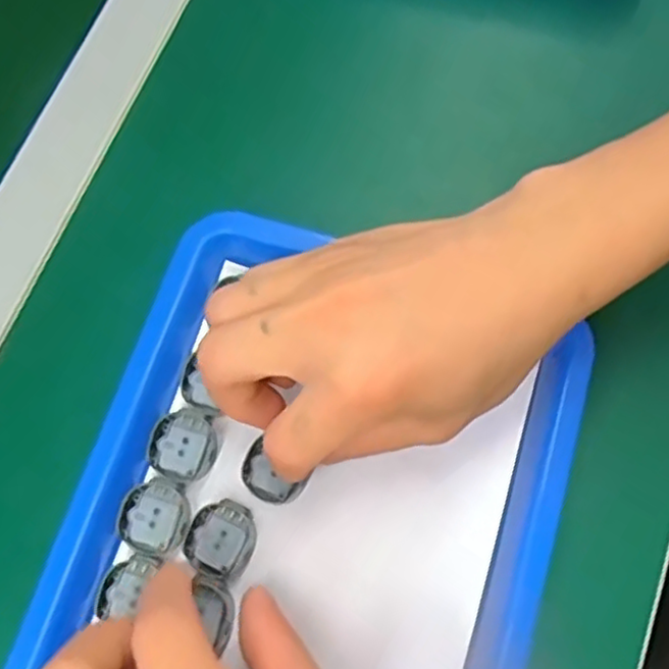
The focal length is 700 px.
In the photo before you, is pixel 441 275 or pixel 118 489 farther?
pixel 118 489

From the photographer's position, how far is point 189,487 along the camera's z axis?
11.27 inches

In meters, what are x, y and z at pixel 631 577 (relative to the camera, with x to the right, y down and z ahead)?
(0.146, 0.119, 0.342)

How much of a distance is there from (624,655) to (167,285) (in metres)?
0.277

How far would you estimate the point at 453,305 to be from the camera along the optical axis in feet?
0.713

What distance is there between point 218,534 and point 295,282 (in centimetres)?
10.9

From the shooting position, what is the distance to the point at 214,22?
14.10 inches

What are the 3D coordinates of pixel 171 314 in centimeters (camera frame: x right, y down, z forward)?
(-6.8, -0.8, 29.2)

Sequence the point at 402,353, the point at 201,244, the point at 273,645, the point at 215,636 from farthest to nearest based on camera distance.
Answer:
the point at 201,244 → the point at 215,636 → the point at 273,645 → the point at 402,353

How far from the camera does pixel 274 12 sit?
361 mm

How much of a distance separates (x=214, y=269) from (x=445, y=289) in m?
0.120

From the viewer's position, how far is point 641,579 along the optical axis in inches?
13.45

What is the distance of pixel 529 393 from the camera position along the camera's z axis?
0.928ft

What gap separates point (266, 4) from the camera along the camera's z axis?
360 millimetres

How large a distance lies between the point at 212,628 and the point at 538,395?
0.156 m

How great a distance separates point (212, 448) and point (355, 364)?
4.10 inches

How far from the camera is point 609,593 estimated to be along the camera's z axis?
34.4cm

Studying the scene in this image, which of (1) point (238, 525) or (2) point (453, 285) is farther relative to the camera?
(1) point (238, 525)

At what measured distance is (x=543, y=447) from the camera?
0.907 ft

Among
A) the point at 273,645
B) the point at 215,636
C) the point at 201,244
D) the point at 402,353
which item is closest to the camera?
the point at 402,353

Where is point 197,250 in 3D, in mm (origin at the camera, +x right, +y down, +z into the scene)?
(-58, -35, 293)

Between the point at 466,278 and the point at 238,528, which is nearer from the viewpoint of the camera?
the point at 466,278

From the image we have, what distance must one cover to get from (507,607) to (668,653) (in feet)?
0.443
